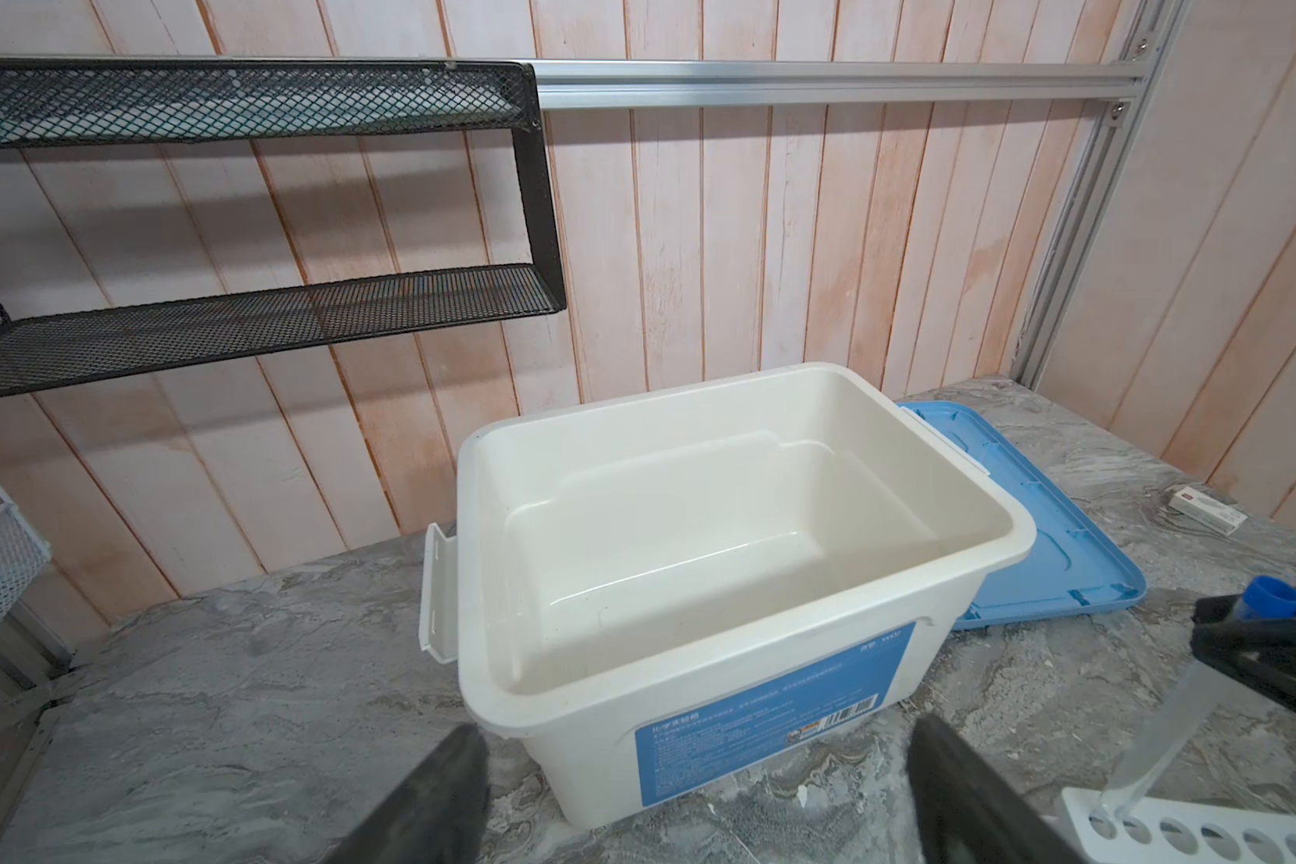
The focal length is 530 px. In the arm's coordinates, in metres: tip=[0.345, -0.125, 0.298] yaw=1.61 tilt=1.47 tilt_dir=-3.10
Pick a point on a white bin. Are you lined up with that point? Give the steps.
White bin: at (708, 571)
Going straight down, the gripper lands: below the image
Error right in the image ≈ 0.012 m
Error up in the image ≈ 0.310 m
Image right, in the arm's axes = (cos(yaw), sin(yaw)) = (cos(1.61), sin(1.61)) = (-0.039, 0.999)
Image up, in the arm's axes = (-sin(yaw), cos(yaw)) = (-0.999, -0.039)
Move = error right * image right + error up * image up = 0.012 * (-0.039, 0.999) + 0.310 * (-0.999, -0.039) = (-0.310, 0.000) m
Target = tip + move = (0.345, -0.125) + (-0.310, 0.000) = (0.035, -0.125) m
Distance to move = sqrt((-0.310)^2 + 0.000^2) = 0.310 m
Lined up (within 0.02 m)? 0.310 >= 0.02, so no
